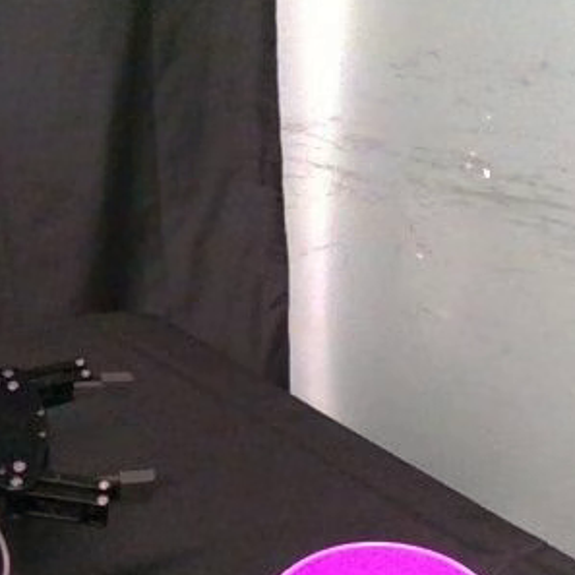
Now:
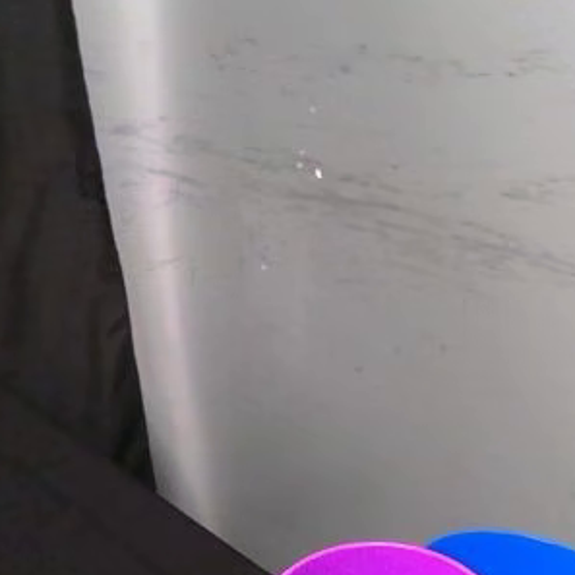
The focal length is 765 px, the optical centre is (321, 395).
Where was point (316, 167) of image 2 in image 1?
[485, 167]
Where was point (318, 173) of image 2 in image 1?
[486, 172]
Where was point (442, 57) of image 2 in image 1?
out of view
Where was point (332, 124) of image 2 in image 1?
[505, 130]
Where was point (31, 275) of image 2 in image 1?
[210, 250]
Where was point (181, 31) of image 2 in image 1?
[363, 42]
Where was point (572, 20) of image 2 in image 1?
out of view
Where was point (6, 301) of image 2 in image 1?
[187, 271]
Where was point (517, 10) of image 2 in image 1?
out of view
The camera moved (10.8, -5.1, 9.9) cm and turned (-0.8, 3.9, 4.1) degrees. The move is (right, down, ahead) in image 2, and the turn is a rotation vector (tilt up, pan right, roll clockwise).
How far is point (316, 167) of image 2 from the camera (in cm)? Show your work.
In image 1: (485, 167)
Lens distortion: small
Corrected for the turn = (485, 167) rotated by (0.8, -3.9, -4.1) degrees = (415, 149)
Shift in x = 415 - 316 = 99 px
Pixels from centre = 415 - 321 = 94 px
Depth = (focal length · move right - pixels from centre · move ahead) / shift = (765 · 10.8 - 94 · 9.9) / 99 = (8262 - 930.6) / 99 = 7331.4 / 99 = 74.1 cm
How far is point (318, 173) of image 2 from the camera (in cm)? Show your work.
In image 1: (486, 172)
Lens distortion: small
Corrected for the turn = (486, 172) rotated by (0.8, -3.9, -4.1) degrees = (416, 154)
Shift in x = 416 - 318 = 98 px
Pixels from centre = 416 - 321 = 95 px
Depth = (focal length · move right - pixels from centre · move ahead) / shift = (765 · 10.8 - 95 · 9.9) / 98 = (8262 - 940.5) / 98 = 7321.5 / 98 = 74.7 cm
